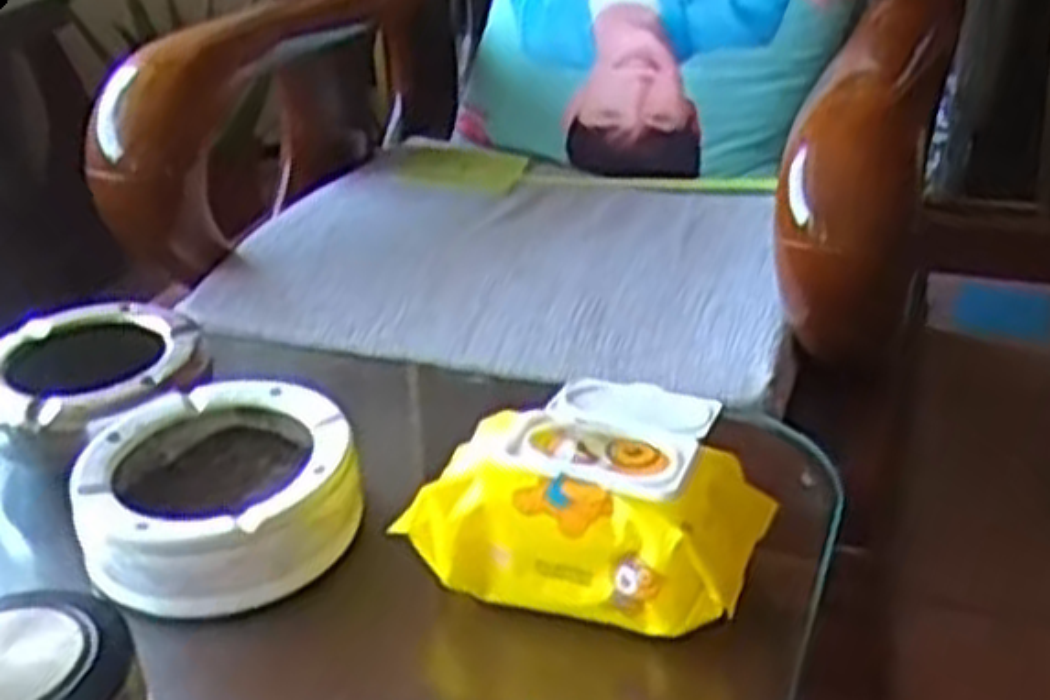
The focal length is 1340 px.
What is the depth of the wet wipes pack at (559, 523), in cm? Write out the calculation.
Edges: (396, 517), (743, 590)
True span ≈ 18.2 cm
Span in pixels = sqrt((743 - 396)^2 + (590 - 517)^2) = 355 px
Distance from the camera = focal length * true span / span in pixels = 1340 * 18.2 / 355 = 68.7 cm
